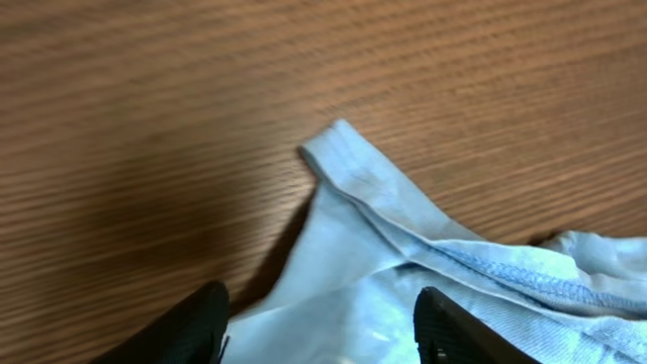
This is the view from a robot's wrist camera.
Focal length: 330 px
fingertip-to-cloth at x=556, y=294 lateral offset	114mm to the right
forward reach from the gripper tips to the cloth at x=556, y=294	48mm
